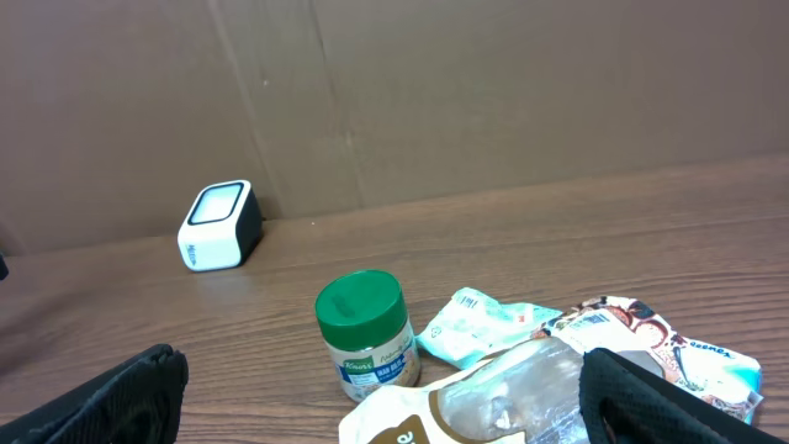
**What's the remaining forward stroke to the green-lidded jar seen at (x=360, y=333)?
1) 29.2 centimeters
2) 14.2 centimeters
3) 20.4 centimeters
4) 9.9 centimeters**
2

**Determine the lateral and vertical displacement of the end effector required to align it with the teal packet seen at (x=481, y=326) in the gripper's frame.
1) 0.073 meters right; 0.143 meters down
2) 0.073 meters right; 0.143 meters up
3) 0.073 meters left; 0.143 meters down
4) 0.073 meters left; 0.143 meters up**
1

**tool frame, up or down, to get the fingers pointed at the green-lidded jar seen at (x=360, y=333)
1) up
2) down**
2

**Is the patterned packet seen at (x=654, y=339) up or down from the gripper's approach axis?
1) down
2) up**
1

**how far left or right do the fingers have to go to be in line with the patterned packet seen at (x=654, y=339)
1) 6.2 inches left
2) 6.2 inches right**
2

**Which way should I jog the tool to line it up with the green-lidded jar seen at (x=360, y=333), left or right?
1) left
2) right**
1

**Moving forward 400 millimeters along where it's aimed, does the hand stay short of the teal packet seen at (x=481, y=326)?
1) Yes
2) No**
2

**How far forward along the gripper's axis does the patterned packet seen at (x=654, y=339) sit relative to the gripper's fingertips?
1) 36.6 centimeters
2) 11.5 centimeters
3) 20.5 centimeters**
2

